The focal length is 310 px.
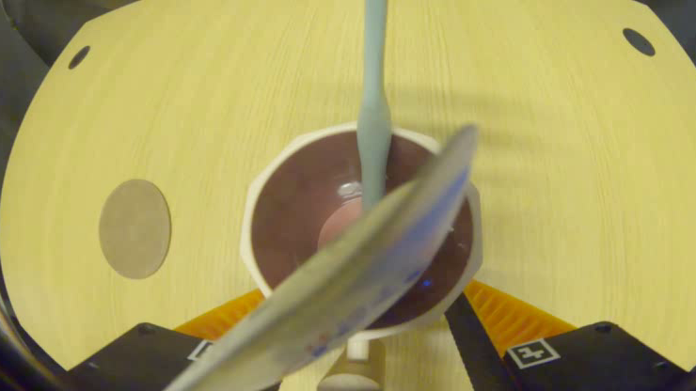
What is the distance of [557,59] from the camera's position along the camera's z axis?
21.1 centimetres

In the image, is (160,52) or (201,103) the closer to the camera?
(201,103)

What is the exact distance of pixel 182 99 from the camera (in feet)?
0.818

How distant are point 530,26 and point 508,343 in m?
0.326

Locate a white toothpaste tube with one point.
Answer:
(334, 293)

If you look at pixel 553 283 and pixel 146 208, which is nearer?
pixel 553 283

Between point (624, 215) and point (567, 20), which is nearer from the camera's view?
point (624, 215)

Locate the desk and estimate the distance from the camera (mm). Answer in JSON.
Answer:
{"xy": [568, 179], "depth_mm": 186}

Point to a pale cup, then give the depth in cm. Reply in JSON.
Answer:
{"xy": [266, 179], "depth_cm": 10.0}

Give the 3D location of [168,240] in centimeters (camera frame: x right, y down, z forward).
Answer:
(-14.6, 4.7, 21.3)

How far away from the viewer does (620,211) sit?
0.171 meters

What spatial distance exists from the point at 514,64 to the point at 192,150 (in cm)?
29.9

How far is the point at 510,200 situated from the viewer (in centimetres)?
19.1

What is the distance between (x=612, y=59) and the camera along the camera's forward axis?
20.1cm

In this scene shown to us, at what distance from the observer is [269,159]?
0.220 metres

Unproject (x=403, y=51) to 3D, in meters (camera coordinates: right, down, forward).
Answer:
(0.048, -0.144, 0.235)

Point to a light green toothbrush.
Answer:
[374, 69]

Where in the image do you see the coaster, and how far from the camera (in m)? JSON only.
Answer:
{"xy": [135, 228], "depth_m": 0.219}

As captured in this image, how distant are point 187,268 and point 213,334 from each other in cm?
13.1

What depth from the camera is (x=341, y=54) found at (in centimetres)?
23.9

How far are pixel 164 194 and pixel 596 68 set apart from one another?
17.27 inches

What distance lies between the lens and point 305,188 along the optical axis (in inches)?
4.64
